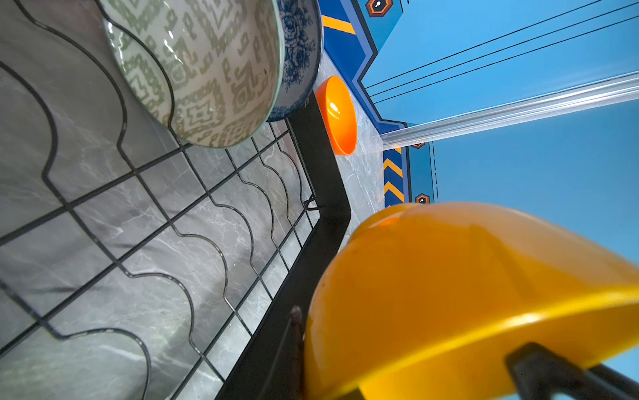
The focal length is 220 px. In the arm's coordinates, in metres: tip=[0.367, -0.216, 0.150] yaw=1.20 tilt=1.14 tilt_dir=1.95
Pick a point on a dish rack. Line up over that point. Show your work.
Dish rack: at (178, 281)
Where the gripper would land: (152, 292)
Offset right in the picture ≈ 0.017 m
Offset up in the picture ≈ 0.006 m
Picture right, in the arm's axes = (cos(yaw), sin(yaw)) = (cos(1.20), sin(1.20)) = (0.362, 0.932)
Picture up, in the arm's axes = (-sin(yaw), cos(yaw)) = (-0.932, 0.362)
Move = offset right · picture right + offset up · picture up = 0.017 · (0.362, 0.932) + 0.006 · (-0.932, 0.362) = (0.001, 0.018) m
New position = tip + move = (0.367, -0.216) + (0.001, 0.018) = (0.368, -0.198) m
Distance to move = √(0.001² + 0.018²) = 0.018 m
Lined up before moving (within 0.02 m)? 0.018 < 0.02, so yes
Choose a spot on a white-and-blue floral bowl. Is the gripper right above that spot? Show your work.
White-and-blue floral bowl: at (300, 15)
Where the gripper would land: (152, 292)
Offset right in the picture ≈ 0.047 m
Offset up in the picture ≈ 0.215 m
Picture right, in the arm's axes = (cos(yaw), sin(yaw)) = (cos(1.20), sin(1.20)) = (0.362, 0.932)
Picture up, in the arm's axes = (-sin(yaw), cos(yaw)) = (-0.932, 0.362)
Move = offset right · picture right + offset up · picture up = 0.047 · (0.362, 0.932) + 0.215 · (-0.932, 0.362) = (-0.183, 0.122) m
New position = tip + move = (0.367, -0.216) + (-0.183, 0.122) = (0.184, -0.094) m
Distance to move = √((-0.183)² + 0.122²) = 0.220 m
Lined up (within 0.02 m)? 0.220 ≥ 0.02, so no
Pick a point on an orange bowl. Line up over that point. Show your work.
Orange bowl: at (333, 95)
Where the gripper would land: (152, 292)
Offset right in the picture ≈ 0.208 m
Offset up in the picture ≈ 0.252 m
Picture right, in the arm's axes = (cos(yaw), sin(yaw)) = (cos(1.20), sin(1.20)) = (0.362, 0.932)
Picture up, in the arm's axes = (-sin(yaw), cos(yaw)) = (-0.932, 0.362)
Move = offset right · picture right + offset up · picture up = 0.208 · (0.362, 0.932) + 0.252 · (-0.932, 0.362) = (-0.160, 0.285) m
New position = tip + move = (0.367, -0.216) + (-0.160, 0.285) = (0.207, 0.069) m
Distance to move = √((-0.160)² + 0.285²) = 0.327 m
Lined up before moving (within 0.02 m)? 0.327 ≥ 0.02, so no
